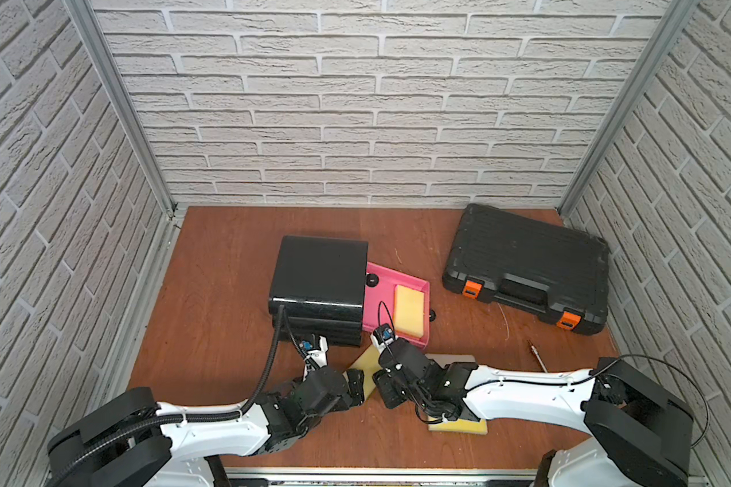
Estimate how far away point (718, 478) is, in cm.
76.2
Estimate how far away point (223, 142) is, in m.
1.11
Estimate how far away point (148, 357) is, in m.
0.94
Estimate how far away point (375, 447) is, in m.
0.82
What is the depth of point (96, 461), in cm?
44.6
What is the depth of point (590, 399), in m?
0.47
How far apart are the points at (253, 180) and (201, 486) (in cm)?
80.7
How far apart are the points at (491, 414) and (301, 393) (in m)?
0.28
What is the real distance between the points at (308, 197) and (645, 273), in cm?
87.6
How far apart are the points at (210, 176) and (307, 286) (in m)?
0.56
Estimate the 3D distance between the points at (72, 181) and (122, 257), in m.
0.25
